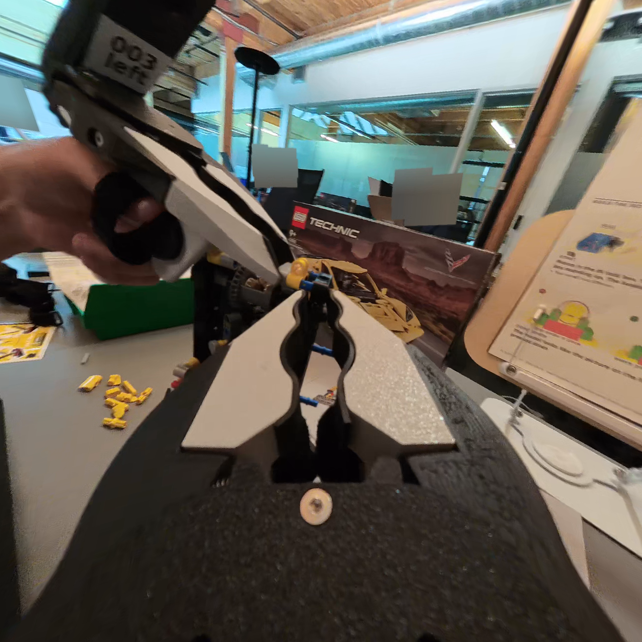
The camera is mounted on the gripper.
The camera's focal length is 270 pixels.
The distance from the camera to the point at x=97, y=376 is 362 millimeters.
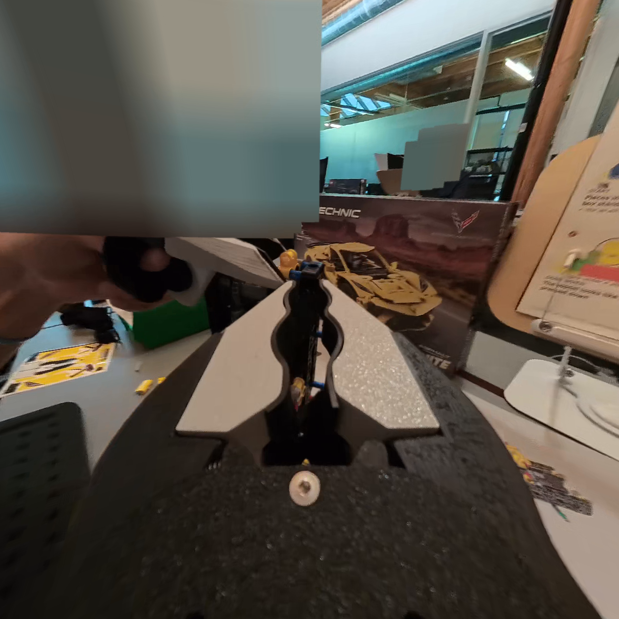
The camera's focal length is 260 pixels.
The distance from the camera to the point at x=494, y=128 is 3244 millimeters.
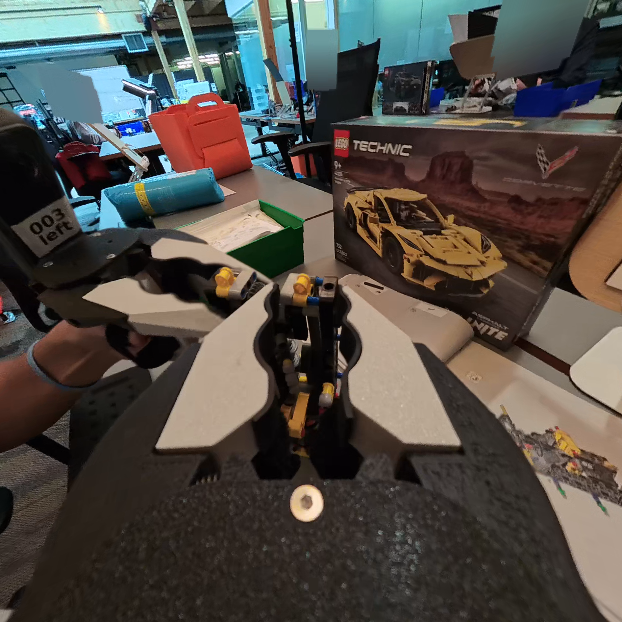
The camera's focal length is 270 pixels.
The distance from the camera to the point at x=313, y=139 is 1516 millimeters.
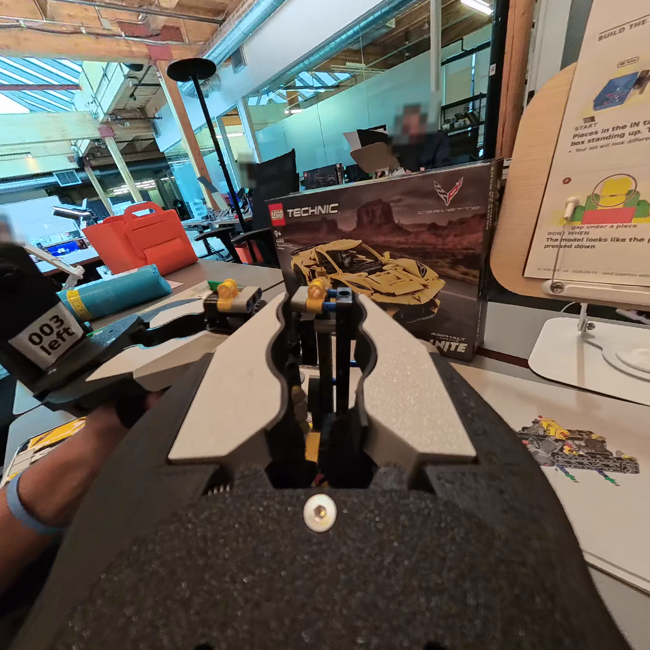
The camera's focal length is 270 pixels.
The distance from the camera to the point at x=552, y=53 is 2390 millimeters.
